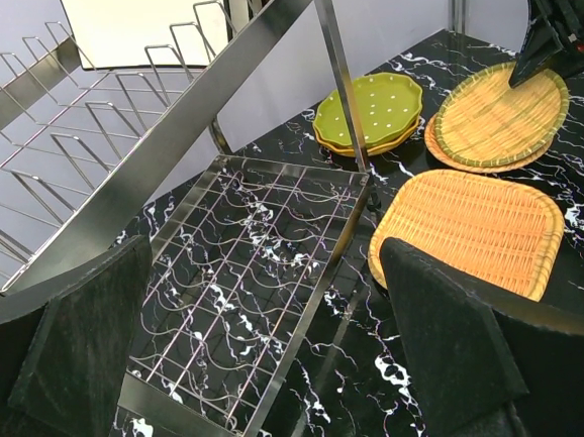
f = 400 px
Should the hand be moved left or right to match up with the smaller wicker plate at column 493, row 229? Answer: right
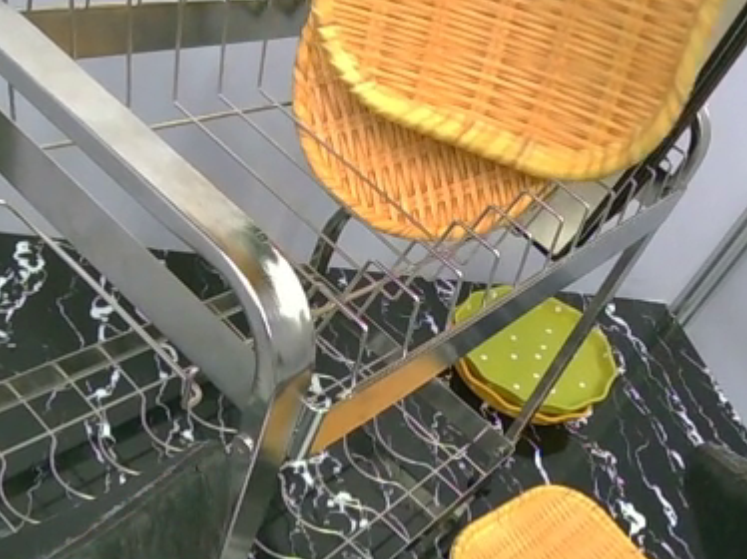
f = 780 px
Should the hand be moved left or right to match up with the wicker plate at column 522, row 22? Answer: right
